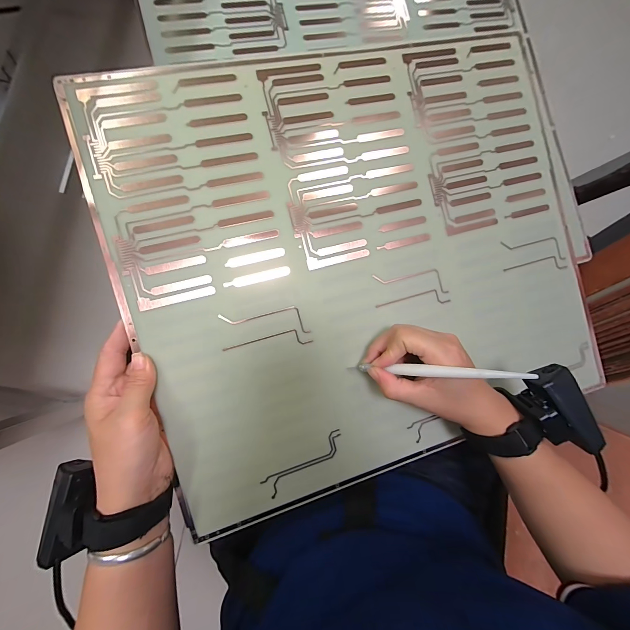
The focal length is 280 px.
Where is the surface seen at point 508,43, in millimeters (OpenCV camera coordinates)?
(219, -306, 321)

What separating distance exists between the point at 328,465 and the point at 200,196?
0.29 meters

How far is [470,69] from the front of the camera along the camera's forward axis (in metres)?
0.32

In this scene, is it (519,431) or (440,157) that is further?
(440,157)

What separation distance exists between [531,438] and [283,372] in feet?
0.74

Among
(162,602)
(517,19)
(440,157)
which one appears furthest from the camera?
(517,19)

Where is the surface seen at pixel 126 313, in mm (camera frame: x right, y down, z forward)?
(-168, -1, 253)

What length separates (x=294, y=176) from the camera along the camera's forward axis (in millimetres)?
281

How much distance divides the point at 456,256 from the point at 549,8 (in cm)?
141.9

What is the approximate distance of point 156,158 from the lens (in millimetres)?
258

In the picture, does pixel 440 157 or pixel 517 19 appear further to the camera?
pixel 517 19

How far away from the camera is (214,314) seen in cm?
26.7

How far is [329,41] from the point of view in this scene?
34.2 cm

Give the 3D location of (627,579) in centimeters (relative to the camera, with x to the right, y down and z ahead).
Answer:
(24.8, 21.0, 22.6)

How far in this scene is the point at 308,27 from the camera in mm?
340

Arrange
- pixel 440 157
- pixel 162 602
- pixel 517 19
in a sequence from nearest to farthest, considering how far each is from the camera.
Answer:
1. pixel 162 602
2. pixel 440 157
3. pixel 517 19

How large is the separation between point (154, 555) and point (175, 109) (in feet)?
1.27

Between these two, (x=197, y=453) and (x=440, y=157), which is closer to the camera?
(x=197, y=453)

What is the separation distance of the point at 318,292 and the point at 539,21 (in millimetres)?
1527

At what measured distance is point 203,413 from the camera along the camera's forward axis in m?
0.27

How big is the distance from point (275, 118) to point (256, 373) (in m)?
0.25

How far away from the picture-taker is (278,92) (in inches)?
10.99

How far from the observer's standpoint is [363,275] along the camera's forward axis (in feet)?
0.96
